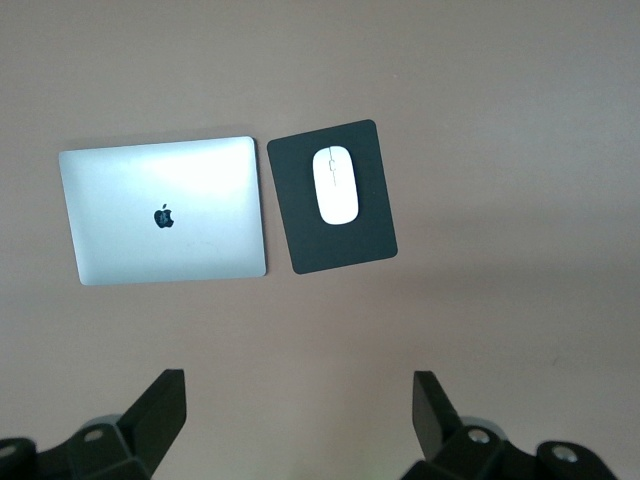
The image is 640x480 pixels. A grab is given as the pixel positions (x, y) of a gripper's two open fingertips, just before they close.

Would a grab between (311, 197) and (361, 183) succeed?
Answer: Yes

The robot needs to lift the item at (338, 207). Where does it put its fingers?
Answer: [[309, 191], [361, 181]]

